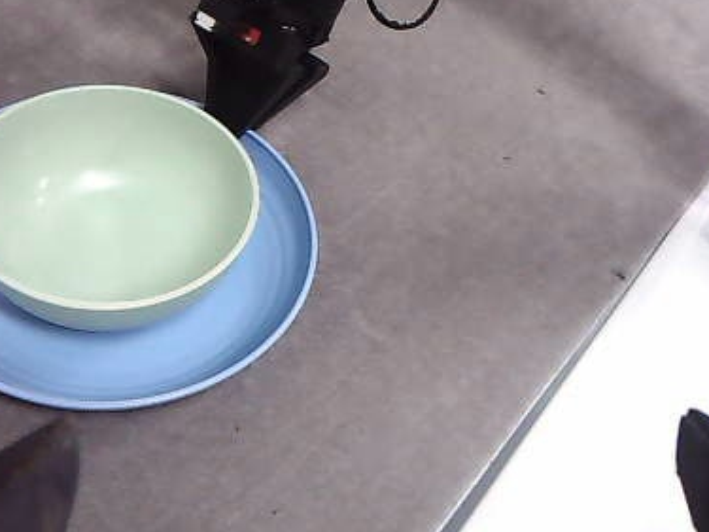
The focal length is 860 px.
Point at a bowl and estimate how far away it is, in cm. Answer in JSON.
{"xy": [104, 201], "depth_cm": 46.1}
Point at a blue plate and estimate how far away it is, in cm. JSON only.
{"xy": [36, 362], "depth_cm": 39.8}
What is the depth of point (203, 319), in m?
0.432
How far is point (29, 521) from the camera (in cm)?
10.7
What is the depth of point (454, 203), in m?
0.526
